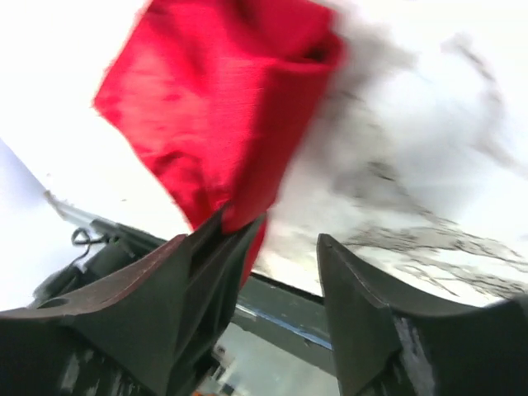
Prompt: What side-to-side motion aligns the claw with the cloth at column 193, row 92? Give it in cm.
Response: Just about 3.3 centimetres to the left.

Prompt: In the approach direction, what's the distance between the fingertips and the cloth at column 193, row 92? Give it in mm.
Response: Still 79 millimetres.

